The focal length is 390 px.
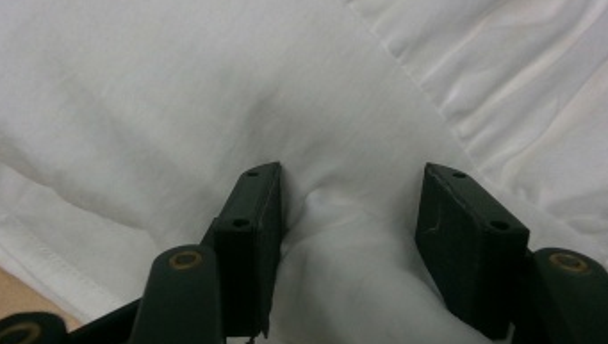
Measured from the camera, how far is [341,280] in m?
0.106

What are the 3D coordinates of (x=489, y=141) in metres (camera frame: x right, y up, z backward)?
(0.062, 0.010, -0.127)

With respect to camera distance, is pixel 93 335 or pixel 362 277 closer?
pixel 93 335

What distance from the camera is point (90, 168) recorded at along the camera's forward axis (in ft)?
0.502

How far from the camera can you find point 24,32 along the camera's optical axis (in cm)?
16.1

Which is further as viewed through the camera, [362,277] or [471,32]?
[471,32]

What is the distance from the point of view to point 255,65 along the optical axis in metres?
0.150

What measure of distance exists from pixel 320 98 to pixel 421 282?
7.9 cm

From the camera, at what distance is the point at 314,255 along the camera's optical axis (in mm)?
122

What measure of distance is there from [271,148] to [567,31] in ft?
0.383

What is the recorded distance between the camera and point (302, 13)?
15.0 centimetres

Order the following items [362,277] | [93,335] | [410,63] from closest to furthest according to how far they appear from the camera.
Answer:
[93,335]
[362,277]
[410,63]

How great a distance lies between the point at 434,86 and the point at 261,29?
0.227ft

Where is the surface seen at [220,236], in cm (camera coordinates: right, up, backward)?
(-1.6, -1.2, -7.5)

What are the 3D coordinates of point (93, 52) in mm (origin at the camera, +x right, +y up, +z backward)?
(-85, 49, -160)

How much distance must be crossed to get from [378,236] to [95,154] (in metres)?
0.113

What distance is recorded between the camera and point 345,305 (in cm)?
9.9

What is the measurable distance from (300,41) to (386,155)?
0.055 meters

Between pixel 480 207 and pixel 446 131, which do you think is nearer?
pixel 480 207

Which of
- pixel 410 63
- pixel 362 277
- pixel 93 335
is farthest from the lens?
pixel 410 63

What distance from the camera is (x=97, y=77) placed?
15.7 centimetres

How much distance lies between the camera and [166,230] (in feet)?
0.488

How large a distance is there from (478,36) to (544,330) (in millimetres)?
113
